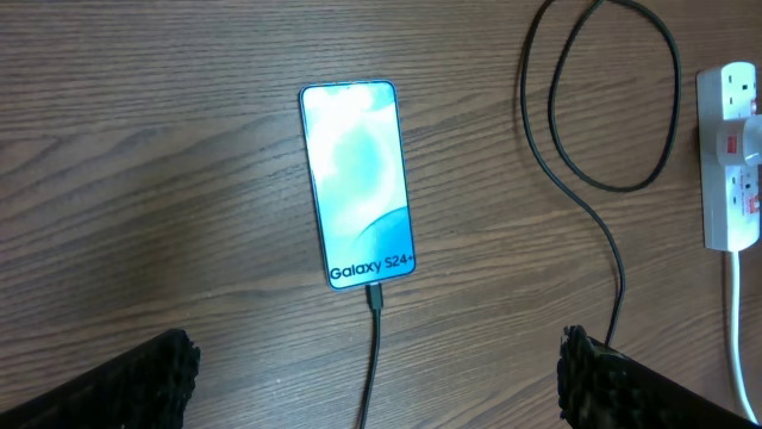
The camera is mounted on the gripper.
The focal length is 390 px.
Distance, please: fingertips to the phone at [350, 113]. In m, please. About 0.232 m from the phone.
